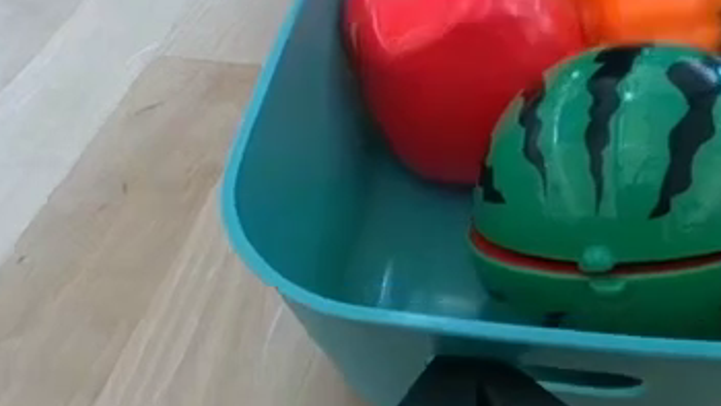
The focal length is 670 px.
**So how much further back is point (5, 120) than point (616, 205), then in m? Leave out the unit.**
0.132

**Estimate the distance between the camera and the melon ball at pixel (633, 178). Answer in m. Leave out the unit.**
0.109

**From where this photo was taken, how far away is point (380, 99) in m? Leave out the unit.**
0.166

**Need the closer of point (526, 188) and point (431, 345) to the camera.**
point (431, 345)

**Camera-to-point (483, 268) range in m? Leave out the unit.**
0.130

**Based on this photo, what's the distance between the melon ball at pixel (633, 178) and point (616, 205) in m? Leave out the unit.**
0.005

